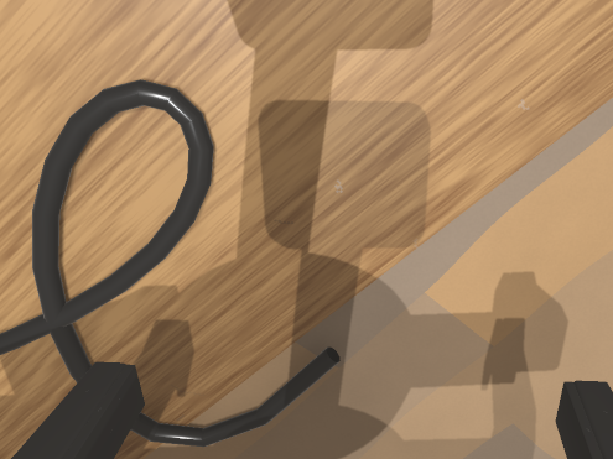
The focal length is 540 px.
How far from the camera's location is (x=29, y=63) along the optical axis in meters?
0.131

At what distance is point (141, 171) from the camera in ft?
0.468

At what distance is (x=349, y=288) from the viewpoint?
0.523 feet

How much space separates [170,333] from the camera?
0.549 ft

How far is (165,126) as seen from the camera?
13.7 cm

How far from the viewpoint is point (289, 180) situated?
0.143m

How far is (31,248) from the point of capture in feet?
0.504

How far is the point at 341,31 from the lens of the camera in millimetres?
125

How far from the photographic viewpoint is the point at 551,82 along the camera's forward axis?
0.423ft

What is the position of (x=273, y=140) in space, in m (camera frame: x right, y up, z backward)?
(-0.008, 0.023, -0.138)

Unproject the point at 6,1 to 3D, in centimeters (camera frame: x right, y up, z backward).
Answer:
(-6.4, 4.9, -12.5)
